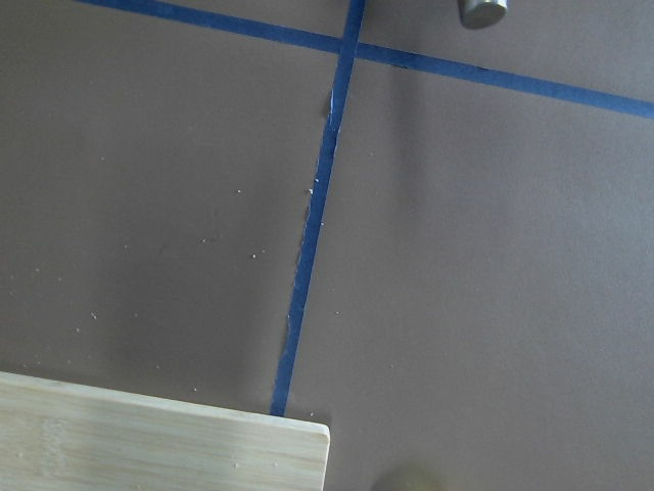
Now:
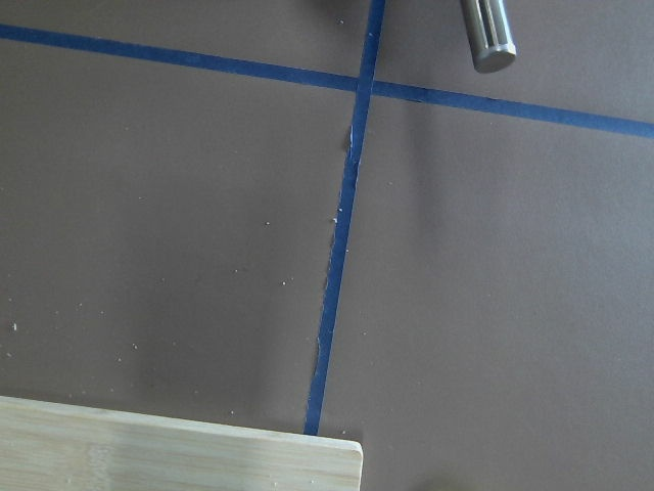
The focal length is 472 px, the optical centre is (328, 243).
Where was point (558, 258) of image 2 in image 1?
[544, 241]
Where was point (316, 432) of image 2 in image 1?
[282, 413]
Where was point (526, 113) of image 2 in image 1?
[519, 85]
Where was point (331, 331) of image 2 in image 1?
[302, 309]
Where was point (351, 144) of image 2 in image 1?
[330, 110]
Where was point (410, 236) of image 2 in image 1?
[389, 212]
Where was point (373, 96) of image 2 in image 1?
[357, 59]
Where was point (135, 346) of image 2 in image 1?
[94, 316]
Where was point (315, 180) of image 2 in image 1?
[291, 148]
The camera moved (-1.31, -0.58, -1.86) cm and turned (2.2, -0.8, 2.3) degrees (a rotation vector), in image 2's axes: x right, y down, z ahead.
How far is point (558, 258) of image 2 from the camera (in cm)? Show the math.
In image 1: (544, 241)
Lens distortion: small
With the camera's turn undone = (544, 241) rotated by (-2.2, 0.8, -2.3) degrees = (552, 250)
Parallax in y = 250 - 258 = -8 px, too small to triangulate
Depth ≈ 32.9 cm
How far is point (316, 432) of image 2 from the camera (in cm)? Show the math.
In image 1: (282, 413)
Lens distortion: small
With the camera's turn undone = (282, 413) rotated by (-2.2, 0.8, -2.3) degrees = (295, 435)
Parallax in x = 295 - 316 = -21 px
Pixels from centre = 295 - 328 = -33 px
Depth = (focal length × move right - pixels from centre × move ahead) / parallax = (472 × (-1.31) - (-33) × (-1.86)) / (-21) = (-618.32 - 61.38) / (-21) = -679.7 / (-21) = 32.4 cm
